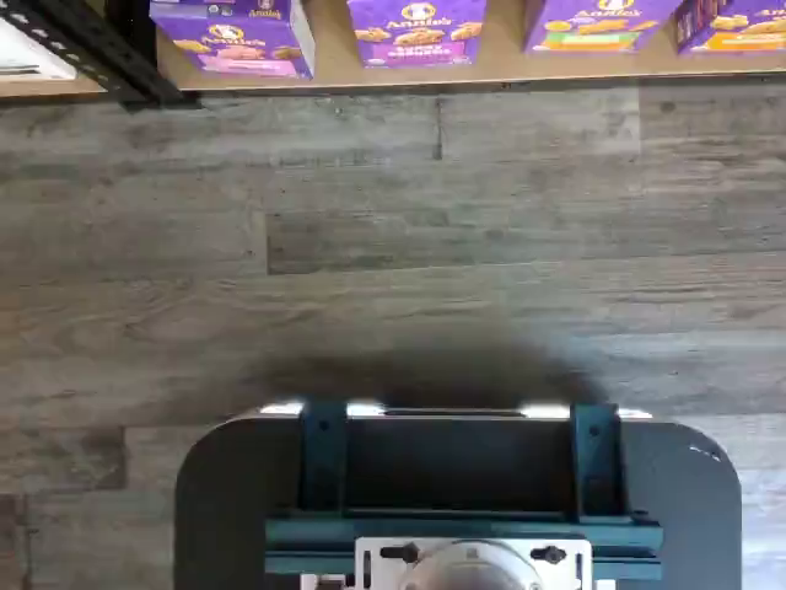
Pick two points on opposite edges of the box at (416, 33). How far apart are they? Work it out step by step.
True span ≈ 13.7 cm
Opposite edges: (355, 33), (479, 33)
Span in the image = 479 - 355 = 124 px
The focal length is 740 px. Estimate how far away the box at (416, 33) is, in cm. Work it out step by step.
Distance from the camera = focal length · true span / span in the image = 740 · 13.7 / 124 = 81.8 cm
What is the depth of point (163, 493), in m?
0.996
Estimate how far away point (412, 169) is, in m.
0.994
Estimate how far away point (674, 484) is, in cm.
65.2
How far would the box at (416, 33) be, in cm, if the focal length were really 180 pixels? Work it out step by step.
Distance from the camera = focal length · true span / span in the image = 180 · 13.7 / 124 = 19.9 cm
